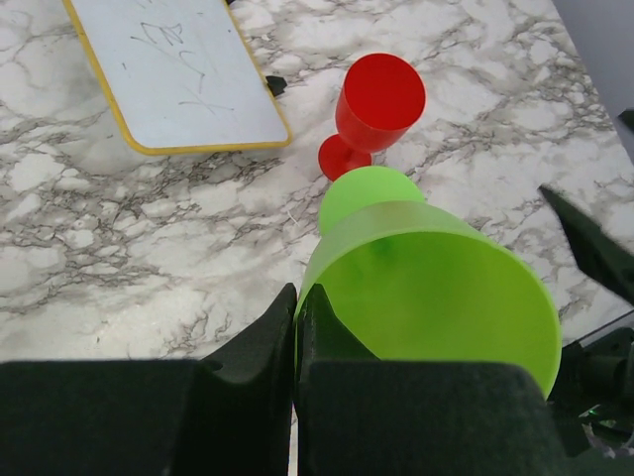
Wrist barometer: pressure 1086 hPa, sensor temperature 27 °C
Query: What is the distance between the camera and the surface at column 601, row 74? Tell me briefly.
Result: Depth: 0.664 m.
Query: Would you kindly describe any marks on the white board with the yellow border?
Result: It has a few faint, thin scribbled lines on it.
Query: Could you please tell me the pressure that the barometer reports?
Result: The barometer reports a pressure of 1086 hPa.
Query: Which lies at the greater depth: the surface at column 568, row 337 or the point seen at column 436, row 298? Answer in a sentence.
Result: The surface at column 568, row 337 is the more distant one.
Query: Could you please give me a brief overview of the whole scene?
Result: A dark gripper is holding a bright green, cup-like object by its rim. Beyond it are a red goblet and a white board with a yellow border. Some dark objects are partly visible at the right side.
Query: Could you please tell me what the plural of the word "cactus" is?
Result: Cacti or cactuses
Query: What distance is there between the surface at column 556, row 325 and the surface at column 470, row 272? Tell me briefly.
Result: Looks like 0.050 m.
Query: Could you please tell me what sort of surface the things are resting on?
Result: A marble-patterned surface
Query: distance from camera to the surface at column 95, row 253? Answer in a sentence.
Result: It's 0.445 m away.
